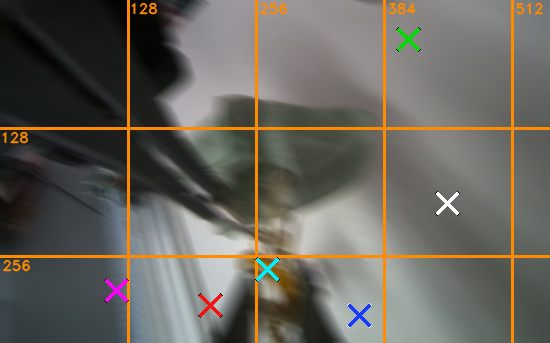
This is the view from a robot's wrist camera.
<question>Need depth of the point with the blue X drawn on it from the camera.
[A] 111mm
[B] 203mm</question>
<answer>B</answer>
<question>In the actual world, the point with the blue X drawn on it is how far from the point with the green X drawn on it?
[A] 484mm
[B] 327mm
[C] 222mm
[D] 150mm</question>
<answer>B</answer>
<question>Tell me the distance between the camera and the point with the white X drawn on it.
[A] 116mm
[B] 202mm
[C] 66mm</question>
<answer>B</answer>
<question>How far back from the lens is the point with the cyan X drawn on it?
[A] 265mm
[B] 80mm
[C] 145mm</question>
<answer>B</answer>
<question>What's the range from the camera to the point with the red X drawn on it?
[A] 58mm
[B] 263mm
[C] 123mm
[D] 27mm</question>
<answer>B</answer>
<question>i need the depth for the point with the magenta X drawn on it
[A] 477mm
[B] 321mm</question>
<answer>B</answer>
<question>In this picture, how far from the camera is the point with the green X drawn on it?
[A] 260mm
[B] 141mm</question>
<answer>A</answer>
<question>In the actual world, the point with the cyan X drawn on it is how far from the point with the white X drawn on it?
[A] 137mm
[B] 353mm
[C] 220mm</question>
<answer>C</answer>
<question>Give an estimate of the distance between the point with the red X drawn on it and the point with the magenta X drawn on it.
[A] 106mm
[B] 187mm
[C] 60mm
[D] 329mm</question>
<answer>B</answer>
